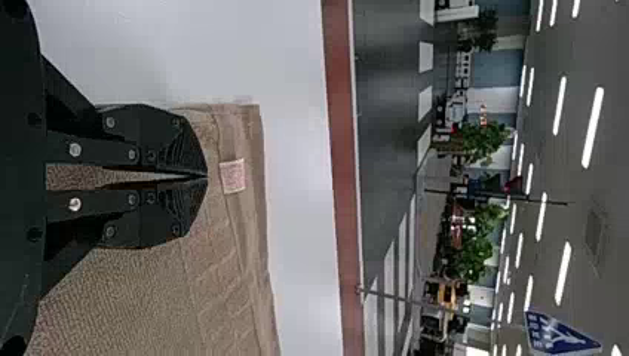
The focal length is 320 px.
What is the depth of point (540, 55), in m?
9.526
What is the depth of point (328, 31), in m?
2.383
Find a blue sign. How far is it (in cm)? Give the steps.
Location: (555, 338)
Edge pixels: (527, 332), (589, 337)
Size in pixels = √((589 - 527)² + (337 - 332)²) = 62 px
True size ≈ 52.1 cm
Distance = focal length × true size / size in pixels = 320 × 52.1 / 62 = 268.9 cm
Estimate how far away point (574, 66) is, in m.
6.090
